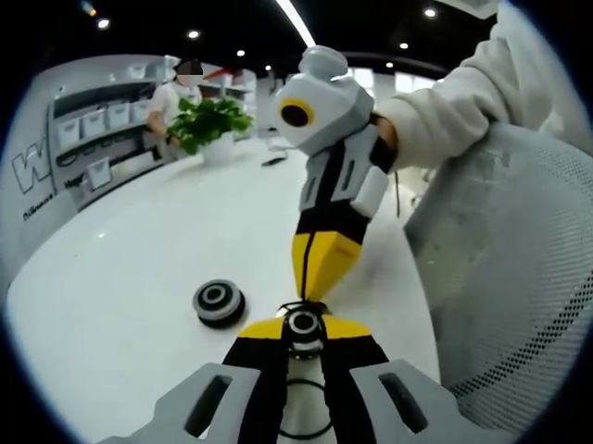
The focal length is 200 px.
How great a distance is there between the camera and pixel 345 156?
0.142 m

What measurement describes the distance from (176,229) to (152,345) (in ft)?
0.689

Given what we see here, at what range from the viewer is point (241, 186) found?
439 mm

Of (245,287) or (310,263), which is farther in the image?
(245,287)

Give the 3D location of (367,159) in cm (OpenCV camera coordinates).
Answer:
(4.5, -4.6, 12.3)

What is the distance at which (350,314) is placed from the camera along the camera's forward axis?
0.477 ft

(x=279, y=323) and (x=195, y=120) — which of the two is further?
(x=195, y=120)

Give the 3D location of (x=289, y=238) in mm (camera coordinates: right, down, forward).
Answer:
(-14, 14, 245)

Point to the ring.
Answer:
[305, 436]

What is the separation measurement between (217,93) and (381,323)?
3.937 metres

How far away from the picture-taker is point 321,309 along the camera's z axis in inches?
5.17

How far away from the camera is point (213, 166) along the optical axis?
28.41 inches

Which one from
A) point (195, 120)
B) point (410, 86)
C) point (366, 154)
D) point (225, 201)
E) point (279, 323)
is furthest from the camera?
point (410, 86)

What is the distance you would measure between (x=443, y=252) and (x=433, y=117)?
16.2 centimetres

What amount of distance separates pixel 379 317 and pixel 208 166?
31.03 inches

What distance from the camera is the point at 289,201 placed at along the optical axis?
0.348 metres

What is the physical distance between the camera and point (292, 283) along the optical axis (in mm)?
179

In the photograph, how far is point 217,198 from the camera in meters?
0.383
